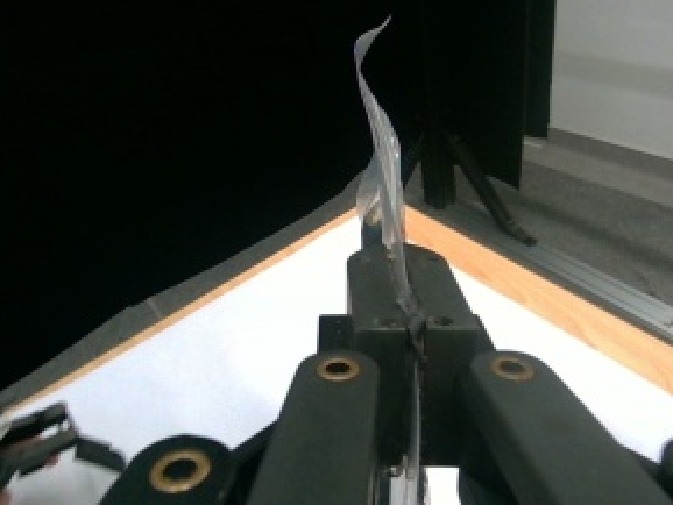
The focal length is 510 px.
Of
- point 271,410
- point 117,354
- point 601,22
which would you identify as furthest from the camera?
point 601,22

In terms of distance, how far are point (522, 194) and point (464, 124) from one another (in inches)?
13.60

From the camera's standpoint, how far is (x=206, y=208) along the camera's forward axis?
43.71 inches

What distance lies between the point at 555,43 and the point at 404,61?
70.2cm

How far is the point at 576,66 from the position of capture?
170.4cm

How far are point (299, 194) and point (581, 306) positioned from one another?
877 millimetres

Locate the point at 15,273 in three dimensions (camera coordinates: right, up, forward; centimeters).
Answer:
(-56.3, -3.7, 89.6)

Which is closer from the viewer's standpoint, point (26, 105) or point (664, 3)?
point (26, 105)

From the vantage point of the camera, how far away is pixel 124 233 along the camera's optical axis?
1004 millimetres

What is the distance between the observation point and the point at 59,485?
0.447m

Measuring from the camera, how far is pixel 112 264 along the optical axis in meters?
1.017

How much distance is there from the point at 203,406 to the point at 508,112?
4.511ft

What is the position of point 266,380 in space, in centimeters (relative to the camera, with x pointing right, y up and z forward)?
(-6.7, -12.4, 49.1)

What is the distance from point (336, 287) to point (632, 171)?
156.7 centimetres

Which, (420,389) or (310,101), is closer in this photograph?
(420,389)

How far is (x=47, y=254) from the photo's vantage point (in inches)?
36.25

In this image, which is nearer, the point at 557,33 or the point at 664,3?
the point at 664,3

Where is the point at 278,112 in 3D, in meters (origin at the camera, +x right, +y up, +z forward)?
(-0.128, 0.309, 1.129)

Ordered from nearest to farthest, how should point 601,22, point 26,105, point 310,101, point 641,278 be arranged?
point 26,105 < point 310,101 < point 641,278 < point 601,22

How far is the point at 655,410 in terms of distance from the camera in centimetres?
38.8

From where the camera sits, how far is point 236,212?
117.3cm

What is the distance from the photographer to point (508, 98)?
151.9 cm

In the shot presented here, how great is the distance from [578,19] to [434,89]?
580 millimetres
